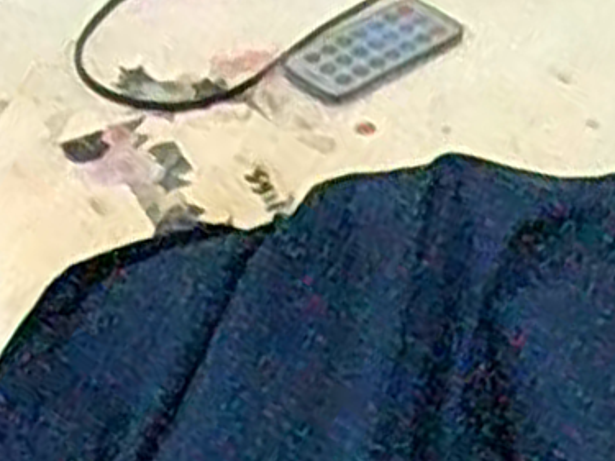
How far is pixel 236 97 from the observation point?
0.592 metres

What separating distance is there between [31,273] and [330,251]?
147 mm

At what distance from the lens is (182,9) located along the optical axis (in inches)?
24.94

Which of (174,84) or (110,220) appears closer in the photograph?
(110,220)

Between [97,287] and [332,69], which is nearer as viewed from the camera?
[97,287]

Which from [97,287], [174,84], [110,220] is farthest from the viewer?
[174,84]

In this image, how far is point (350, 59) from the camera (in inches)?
23.83

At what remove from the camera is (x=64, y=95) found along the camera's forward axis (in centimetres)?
58.7

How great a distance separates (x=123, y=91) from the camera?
1.949ft

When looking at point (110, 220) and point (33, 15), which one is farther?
point (33, 15)

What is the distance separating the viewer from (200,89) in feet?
1.959

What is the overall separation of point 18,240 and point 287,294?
0.157 meters

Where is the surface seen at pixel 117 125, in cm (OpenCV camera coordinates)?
(-8.4, -4.6, 57.6)

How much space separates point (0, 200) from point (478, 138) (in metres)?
0.208

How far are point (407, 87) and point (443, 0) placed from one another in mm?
68

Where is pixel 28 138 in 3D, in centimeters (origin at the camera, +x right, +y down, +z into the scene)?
(-12.2, -4.0, 57.1)

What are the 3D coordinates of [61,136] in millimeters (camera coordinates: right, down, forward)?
(-107, -41, 569)

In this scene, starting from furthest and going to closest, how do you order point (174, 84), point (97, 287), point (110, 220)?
point (174, 84) > point (110, 220) > point (97, 287)

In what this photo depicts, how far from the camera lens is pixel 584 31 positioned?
0.629 meters

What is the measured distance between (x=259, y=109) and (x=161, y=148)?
5.0 cm

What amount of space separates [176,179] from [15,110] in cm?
8.6

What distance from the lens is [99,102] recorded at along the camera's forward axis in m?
0.586

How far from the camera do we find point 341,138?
578mm
